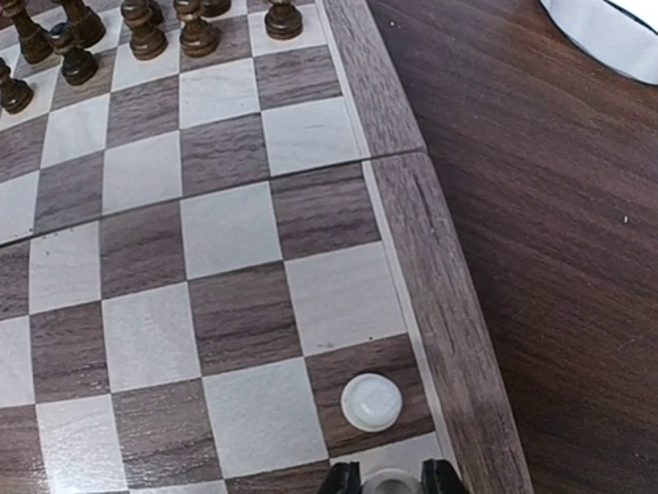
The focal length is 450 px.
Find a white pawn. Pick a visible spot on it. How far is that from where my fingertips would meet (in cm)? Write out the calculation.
Where the fingertips would meet: at (391, 481), depth ≈ 9.2 cm
White pawn: at (371, 402), depth ≈ 11.2 cm
Forward = object depth − fingertip depth = 11.2 − 9.2 = 2.0 cm
Right of the fingertips ≈ -0.5 cm
Down from the fingertips ≈ -1.3 cm
Distance = √(forward² + right² + down²) = √(2.0² + (-0.5)² + (-1.3)²) = 2.4 cm
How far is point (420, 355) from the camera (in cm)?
12.5
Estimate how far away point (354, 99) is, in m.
0.157
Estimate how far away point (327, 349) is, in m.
0.123
